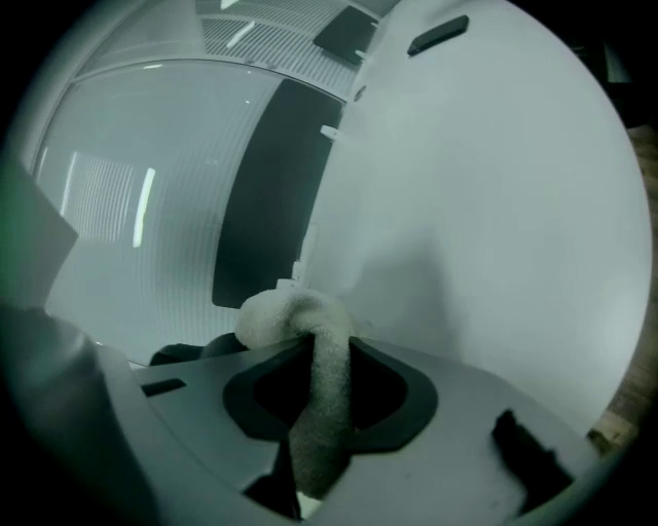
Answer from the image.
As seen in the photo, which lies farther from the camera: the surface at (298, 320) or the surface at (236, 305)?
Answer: the surface at (236, 305)
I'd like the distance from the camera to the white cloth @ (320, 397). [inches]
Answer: approximately 3.2 inches
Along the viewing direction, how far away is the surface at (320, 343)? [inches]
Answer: approximately 3.6 inches
